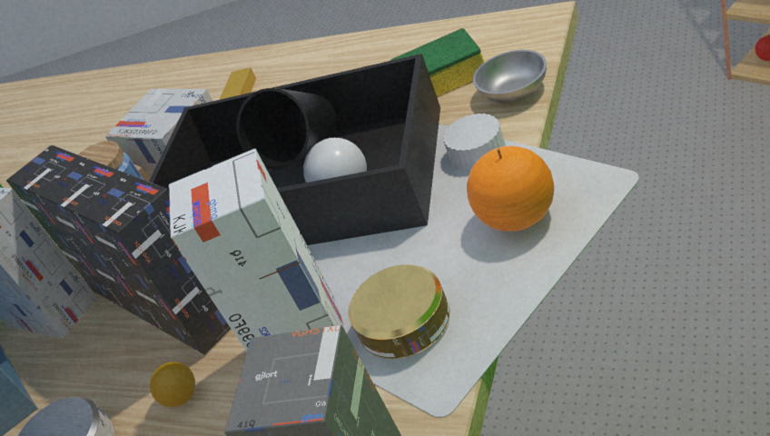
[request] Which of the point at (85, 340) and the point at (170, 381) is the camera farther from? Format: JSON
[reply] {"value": "point at (85, 340)"}
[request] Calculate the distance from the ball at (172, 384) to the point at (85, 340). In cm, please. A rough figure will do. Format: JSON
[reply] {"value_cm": 19}
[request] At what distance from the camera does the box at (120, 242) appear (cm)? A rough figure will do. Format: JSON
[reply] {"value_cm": 73}
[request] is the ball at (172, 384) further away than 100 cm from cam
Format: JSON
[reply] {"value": false}
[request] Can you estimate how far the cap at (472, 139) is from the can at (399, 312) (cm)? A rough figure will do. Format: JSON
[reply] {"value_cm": 24}
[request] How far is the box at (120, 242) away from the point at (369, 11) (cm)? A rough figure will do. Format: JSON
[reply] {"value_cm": 262}
